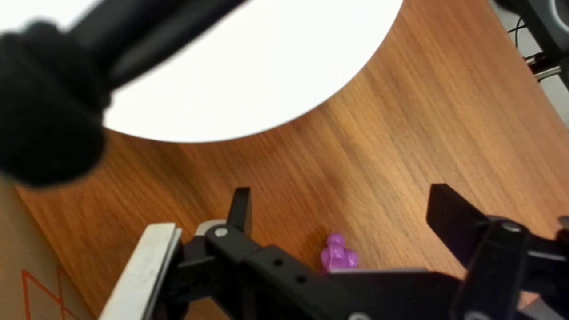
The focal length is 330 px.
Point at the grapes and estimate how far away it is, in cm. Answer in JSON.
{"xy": [336, 254], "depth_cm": 20.0}
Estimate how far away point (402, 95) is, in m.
0.228
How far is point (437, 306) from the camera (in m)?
0.082
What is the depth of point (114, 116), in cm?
14.5
